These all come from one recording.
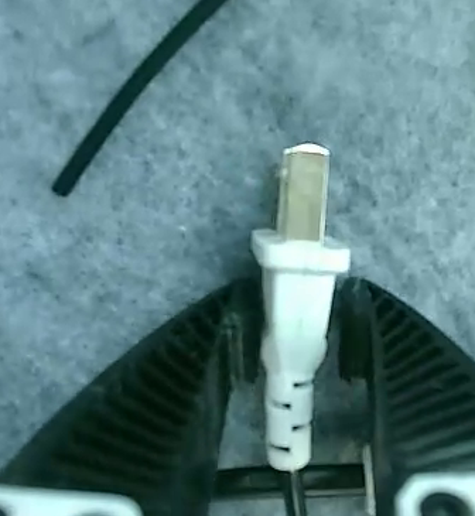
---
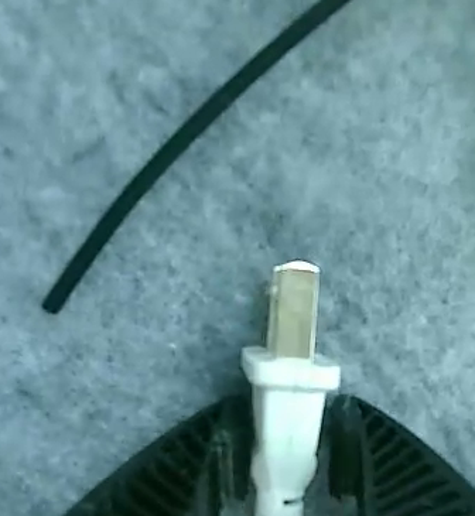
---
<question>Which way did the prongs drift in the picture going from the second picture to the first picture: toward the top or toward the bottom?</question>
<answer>toward the top</answer>
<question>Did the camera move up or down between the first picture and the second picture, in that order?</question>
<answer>up</answer>
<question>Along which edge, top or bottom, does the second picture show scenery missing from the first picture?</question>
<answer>top</answer>
